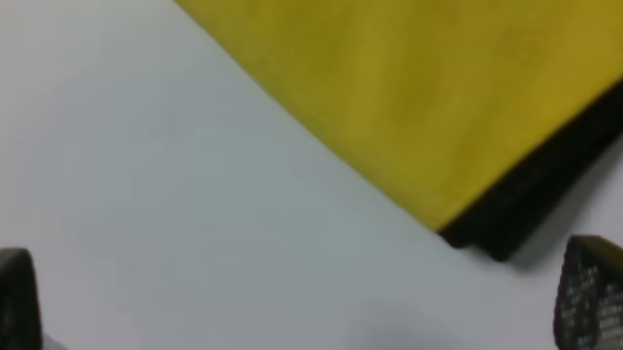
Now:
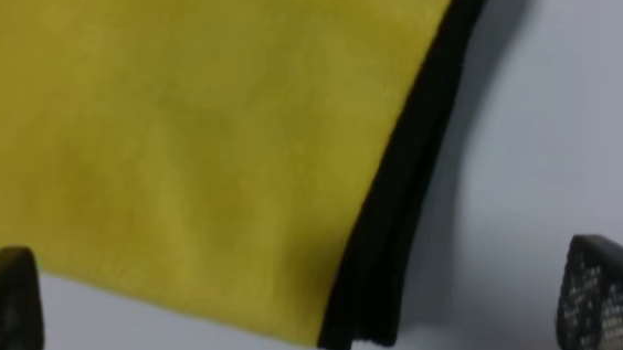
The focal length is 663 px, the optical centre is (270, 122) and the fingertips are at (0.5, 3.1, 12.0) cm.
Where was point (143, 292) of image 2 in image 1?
[311, 118]
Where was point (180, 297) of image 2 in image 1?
[341, 139]
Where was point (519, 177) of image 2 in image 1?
out of view
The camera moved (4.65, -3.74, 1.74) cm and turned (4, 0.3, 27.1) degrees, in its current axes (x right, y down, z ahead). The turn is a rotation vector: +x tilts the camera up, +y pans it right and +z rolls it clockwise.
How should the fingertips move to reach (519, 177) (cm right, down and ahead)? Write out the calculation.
Match in image 1: out of view, so can't triangulate
Depth by eye ≈ 20.9 cm
Right of the camera = (x - centre x) * depth / focal length = (519 - 270) * 20.9 / 663 = 7.8 cm
Down from the camera = (y - centre y) * depth / focal length = (177 - 122) * 20.9 / 663 = 1.7 cm
Offset = (right, down, depth) - fingertips = (7.8, 1.7, 20.9) - (0.5, 3.1, 12.0) = (7.3, -1.4, 8.9) cm
Between the fingers? no
